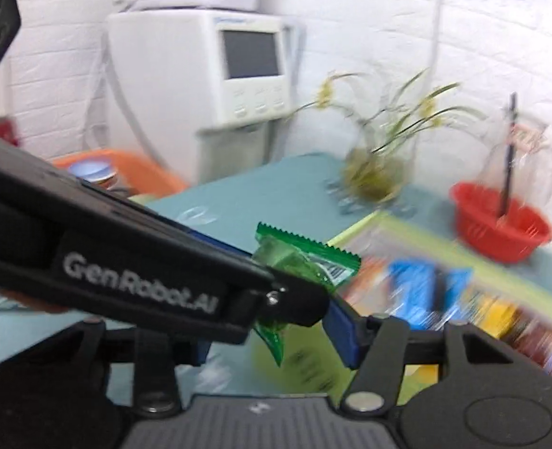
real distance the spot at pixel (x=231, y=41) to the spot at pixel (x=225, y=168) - 27 centimetres
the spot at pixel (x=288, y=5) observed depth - 68 centimetres
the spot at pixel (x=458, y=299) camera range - 23 centimetres
